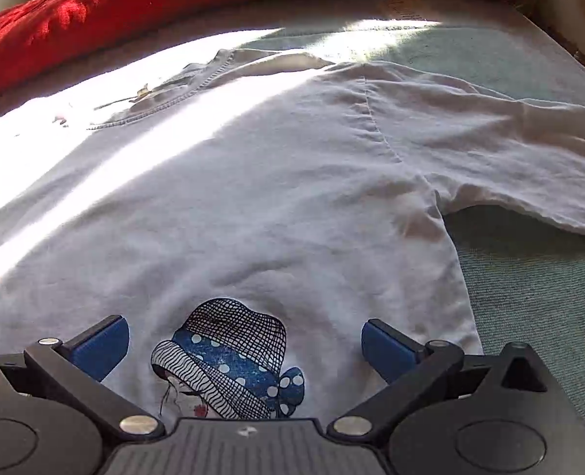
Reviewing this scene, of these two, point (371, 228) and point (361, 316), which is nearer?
point (361, 316)

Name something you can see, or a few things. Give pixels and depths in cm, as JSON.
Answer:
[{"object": "white T-shirt", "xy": [260, 204], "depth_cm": 23.7}, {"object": "bed", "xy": [552, 316], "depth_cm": 18.6}]

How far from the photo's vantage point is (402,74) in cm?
33.2

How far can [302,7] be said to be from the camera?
1.622 ft

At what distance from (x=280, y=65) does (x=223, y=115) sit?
0.343ft

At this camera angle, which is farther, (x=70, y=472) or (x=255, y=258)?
(x=255, y=258)

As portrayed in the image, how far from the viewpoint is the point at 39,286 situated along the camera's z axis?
0.204 m

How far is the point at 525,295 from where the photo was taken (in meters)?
0.196

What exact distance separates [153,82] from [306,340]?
33.0 cm

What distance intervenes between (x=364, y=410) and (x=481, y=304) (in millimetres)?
165

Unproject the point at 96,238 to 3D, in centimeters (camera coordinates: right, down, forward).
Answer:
(-13.6, 0.1, 22.7)

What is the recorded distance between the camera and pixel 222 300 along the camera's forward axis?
17.7 centimetres

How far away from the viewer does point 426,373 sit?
3.02 inches

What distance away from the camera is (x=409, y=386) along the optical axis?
0.072 metres

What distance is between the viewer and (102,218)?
0.782ft

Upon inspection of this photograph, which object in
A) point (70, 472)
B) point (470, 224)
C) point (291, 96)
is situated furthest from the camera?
point (291, 96)

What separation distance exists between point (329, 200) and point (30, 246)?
0.223 m

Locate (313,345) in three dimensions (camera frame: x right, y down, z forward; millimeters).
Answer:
(11, 53, 173)
